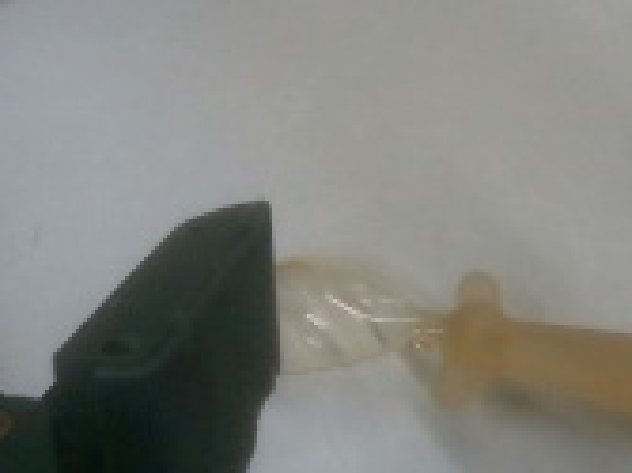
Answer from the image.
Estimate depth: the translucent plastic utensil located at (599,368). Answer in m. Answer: 0.145 meters
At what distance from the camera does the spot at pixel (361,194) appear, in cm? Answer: 18.9 centimeters
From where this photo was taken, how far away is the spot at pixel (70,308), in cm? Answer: 19.5 centimeters
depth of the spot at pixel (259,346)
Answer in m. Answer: 0.094 meters
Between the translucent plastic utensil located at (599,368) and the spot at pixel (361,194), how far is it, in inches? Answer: 2.7 inches
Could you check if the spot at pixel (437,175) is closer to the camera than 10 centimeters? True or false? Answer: false
